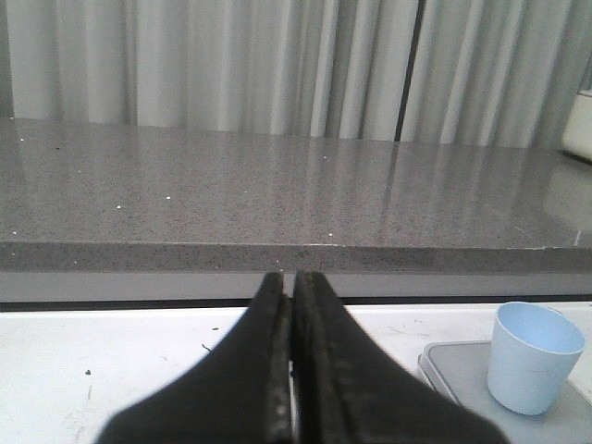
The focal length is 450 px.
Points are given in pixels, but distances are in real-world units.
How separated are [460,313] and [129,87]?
93.5cm

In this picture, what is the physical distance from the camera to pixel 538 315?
1.469ft

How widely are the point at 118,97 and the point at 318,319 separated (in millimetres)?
1171

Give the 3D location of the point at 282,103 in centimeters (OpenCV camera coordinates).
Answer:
(-3.7, -25.4, 117.1)

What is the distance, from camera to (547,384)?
0.407m

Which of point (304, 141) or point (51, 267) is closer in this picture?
point (51, 267)

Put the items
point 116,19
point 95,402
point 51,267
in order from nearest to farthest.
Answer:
point 95,402
point 51,267
point 116,19

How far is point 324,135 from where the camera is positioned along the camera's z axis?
1.244 meters

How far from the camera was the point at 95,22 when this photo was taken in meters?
1.045

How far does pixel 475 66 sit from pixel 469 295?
778mm

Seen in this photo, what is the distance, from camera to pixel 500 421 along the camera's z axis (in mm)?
421

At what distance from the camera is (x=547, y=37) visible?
1.236 metres

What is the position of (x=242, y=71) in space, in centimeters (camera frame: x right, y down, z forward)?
(-13.6, -32.6, 114.3)

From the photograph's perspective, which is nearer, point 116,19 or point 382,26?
point 116,19

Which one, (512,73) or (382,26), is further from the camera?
(512,73)

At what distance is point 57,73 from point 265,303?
1.200 m

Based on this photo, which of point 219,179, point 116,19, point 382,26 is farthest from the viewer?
point 382,26

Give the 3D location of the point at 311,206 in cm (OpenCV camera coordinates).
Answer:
(2.3, 0.8, 72.4)

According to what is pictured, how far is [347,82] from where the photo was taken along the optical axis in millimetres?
1189

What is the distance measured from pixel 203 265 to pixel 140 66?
70.4 centimetres

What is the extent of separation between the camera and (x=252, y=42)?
44.41 inches

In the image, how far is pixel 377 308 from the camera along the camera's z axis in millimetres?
643

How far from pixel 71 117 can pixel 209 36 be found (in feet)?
1.315
